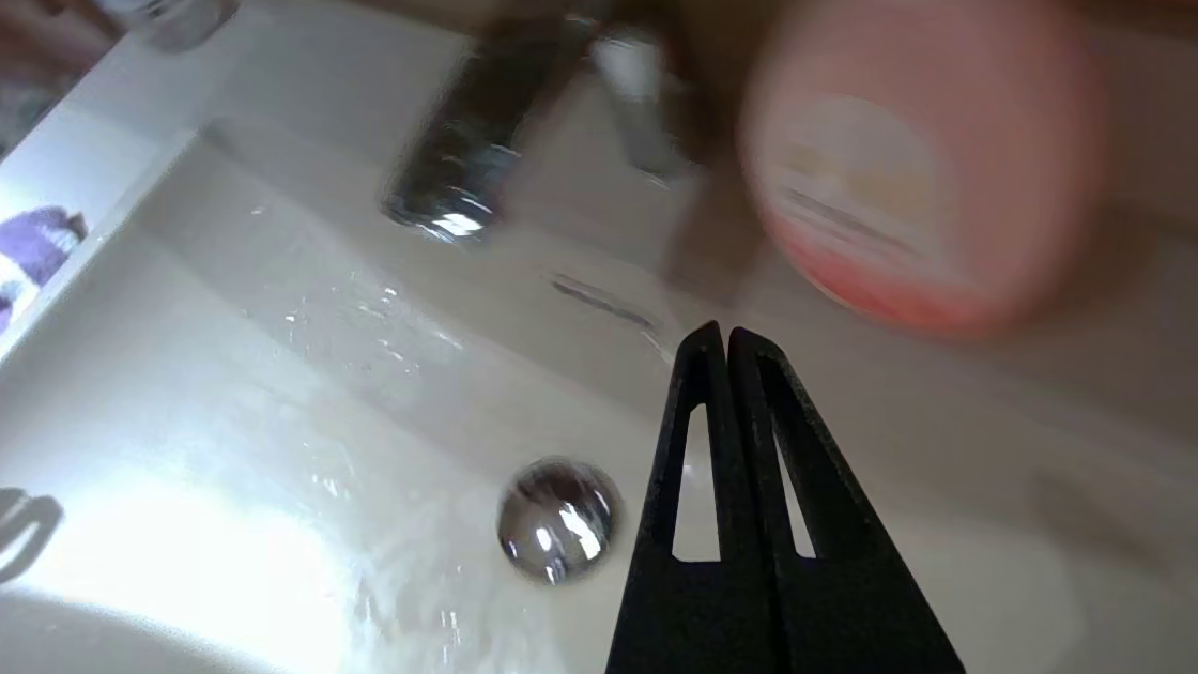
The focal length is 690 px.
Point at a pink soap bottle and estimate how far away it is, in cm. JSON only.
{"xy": [919, 134], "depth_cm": 19.0}
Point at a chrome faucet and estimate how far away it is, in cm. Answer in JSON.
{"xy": [444, 198], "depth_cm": 21.0}
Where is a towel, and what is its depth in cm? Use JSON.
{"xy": [40, 235], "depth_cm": 48.7}
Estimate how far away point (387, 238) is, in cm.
43.0
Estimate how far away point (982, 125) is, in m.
0.185
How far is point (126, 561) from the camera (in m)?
0.409
